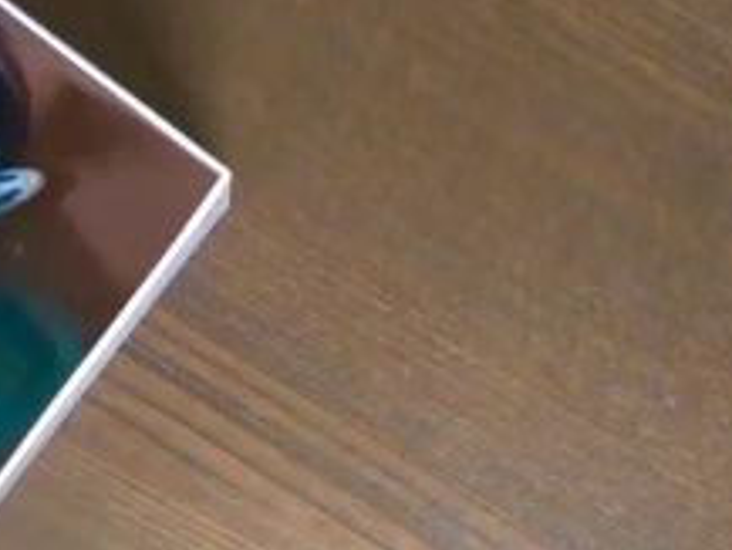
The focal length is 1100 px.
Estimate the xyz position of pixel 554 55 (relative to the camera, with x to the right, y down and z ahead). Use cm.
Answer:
(6.1, -7.1, 35.9)

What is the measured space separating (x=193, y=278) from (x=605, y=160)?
0.454ft

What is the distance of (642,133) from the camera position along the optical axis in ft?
1.191

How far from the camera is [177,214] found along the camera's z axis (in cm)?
33.6

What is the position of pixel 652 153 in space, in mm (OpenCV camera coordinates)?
(93, -40, 363)

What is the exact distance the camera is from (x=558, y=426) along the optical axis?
358mm

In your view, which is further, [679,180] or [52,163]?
[679,180]

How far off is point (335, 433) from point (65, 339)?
0.293ft

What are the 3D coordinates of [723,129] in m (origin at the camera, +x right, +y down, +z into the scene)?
(0.117, -0.048, 0.367)

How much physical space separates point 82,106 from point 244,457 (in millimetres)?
121

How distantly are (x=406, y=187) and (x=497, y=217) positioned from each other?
31 millimetres

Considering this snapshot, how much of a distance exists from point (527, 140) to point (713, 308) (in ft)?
0.269

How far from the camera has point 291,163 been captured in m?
0.347

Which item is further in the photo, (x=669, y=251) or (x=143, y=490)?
(x=669, y=251)

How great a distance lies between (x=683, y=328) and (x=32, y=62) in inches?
8.70

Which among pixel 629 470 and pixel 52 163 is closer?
pixel 52 163

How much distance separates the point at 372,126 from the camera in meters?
0.351

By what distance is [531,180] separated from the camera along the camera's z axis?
1.173 ft

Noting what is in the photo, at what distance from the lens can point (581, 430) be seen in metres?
0.359

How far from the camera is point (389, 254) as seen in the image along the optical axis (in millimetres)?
351

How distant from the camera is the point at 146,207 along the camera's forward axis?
13.22 inches
